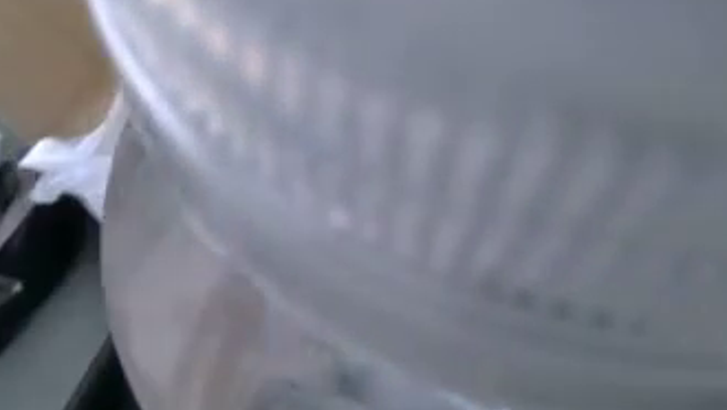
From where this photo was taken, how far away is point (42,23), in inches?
roughly 35.0 in

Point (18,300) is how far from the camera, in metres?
roughly 1.935 m

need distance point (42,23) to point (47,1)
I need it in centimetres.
roughly 2.7 cm

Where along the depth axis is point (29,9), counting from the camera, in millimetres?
roughly 877 mm

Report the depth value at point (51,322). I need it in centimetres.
roughly 192.1 cm

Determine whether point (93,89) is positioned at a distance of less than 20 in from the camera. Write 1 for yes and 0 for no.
0

